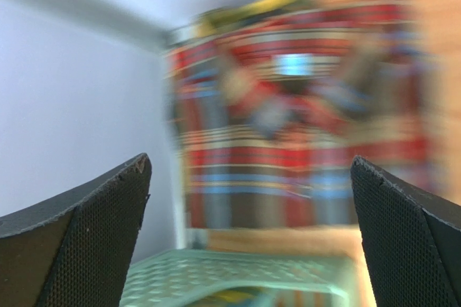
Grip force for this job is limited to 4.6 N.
Q1. Moving forward 0.071 m along where it's aimed, does the hand stay short of the red plaid shirt at (302, 117)?
A1. yes

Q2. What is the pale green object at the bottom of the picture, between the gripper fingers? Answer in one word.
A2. Basket

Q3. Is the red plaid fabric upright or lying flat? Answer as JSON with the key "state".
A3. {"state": "upright"}

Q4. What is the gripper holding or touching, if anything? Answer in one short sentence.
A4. The gripper does not appear to be holding anything.

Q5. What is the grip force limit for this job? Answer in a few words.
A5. 4.6 N

